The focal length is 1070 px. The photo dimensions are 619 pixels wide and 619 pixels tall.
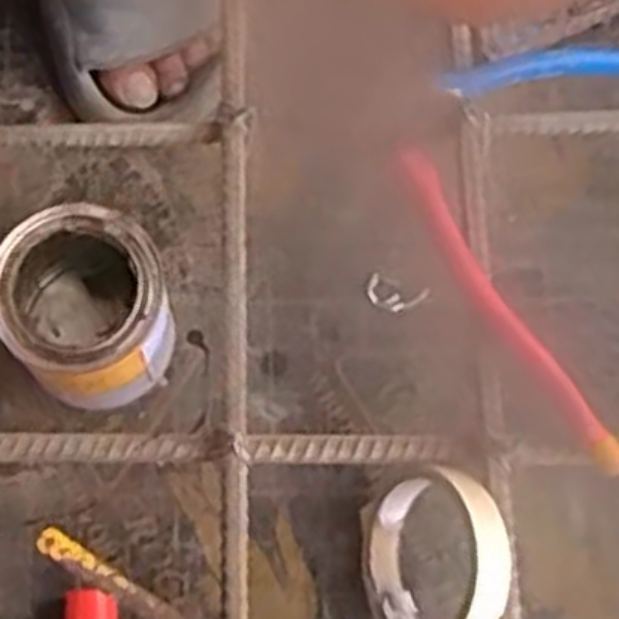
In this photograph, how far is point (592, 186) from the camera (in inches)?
25.10

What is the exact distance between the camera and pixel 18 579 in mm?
559

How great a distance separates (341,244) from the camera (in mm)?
622

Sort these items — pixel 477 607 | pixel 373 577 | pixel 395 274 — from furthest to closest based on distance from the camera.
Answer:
pixel 395 274 → pixel 373 577 → pixel 477 607

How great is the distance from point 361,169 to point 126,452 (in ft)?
0.720

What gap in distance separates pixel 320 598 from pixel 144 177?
0.842ft

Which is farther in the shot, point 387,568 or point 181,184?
point 181,184

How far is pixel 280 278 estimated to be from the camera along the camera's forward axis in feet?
2.019

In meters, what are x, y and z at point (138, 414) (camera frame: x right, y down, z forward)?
(-0.094, 0.058, 0.588)

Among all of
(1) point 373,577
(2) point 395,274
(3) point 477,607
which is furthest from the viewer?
(2) point 395,274

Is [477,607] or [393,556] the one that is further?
[393,556]

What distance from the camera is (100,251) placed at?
61.2cm

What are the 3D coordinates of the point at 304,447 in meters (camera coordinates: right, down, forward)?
(-0.003, 0.067, 0.531)

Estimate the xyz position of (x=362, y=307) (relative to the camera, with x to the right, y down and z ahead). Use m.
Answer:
(0.029, -0.002, 0.612)

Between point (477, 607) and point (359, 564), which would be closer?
point (477, 607)

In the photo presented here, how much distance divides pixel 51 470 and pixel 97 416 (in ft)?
0.126

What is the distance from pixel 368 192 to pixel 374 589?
221 millimetres

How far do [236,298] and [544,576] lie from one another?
217mm

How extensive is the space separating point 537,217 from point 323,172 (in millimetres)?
125

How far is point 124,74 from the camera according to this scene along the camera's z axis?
0.612 m

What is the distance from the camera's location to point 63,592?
0.563 metres

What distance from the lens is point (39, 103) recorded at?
2.077ft

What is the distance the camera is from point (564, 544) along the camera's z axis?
58.3 cm
